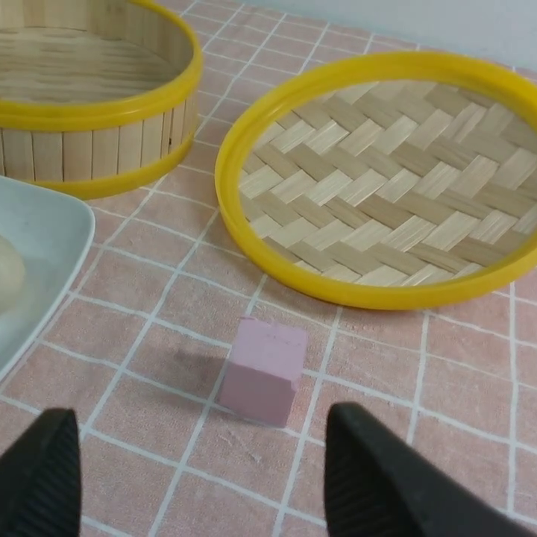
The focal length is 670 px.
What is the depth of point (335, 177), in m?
0.473
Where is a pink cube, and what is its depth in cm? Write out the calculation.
Location: (267, 355)
Endpoints: (250, 418), (276, 324)
Size in pixels = √((276 - 250)² + (418 - 324)²) = 98 px
Actual size ≈ 4.8 cm
Distance = focal length × actual size / size in pixels = 670 × 4.8 / 98 = 32.8 cm
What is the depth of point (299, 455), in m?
0.319
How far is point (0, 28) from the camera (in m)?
0.580
